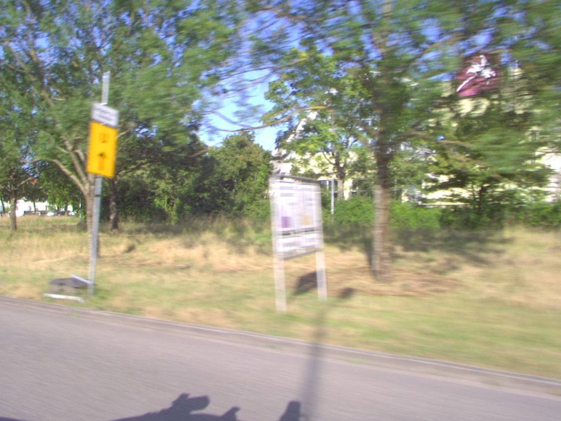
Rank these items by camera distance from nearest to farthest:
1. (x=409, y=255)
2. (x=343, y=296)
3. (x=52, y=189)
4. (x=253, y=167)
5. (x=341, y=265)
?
(x=343, y=296)
(x=341, y=265)
(x=409, y=255)
(x=52, y=189)
(x=253, y=167)

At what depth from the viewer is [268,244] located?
15.4 meters

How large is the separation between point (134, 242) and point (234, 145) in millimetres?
18107

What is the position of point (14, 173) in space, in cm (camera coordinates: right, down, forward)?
(-1694, -230, 2626)

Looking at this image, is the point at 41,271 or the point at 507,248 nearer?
the point at 41,271

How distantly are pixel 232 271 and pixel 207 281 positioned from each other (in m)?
1.97

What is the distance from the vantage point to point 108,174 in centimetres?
777

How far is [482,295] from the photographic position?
8602 millimetres

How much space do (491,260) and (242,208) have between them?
23387 millimetres

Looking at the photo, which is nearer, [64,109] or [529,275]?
[64,109]

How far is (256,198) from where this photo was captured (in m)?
33.4

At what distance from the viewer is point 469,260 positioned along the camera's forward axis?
1217 centimetres

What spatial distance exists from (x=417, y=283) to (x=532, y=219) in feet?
59.7

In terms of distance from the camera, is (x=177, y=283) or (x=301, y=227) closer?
(x=301, y=227)

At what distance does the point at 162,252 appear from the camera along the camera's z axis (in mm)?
15123

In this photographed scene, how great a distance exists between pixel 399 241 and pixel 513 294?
7.73m

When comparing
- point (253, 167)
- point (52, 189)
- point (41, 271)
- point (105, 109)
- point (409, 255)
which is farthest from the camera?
point (253, 167)

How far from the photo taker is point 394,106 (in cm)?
833

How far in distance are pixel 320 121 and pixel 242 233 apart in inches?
413

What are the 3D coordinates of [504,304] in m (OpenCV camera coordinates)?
(3.60, 1.47, 7.74)

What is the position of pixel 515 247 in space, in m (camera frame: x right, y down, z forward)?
(6.81, 1.04, 14.06)

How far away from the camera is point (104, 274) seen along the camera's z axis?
929 cm

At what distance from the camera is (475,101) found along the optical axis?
9.26 m
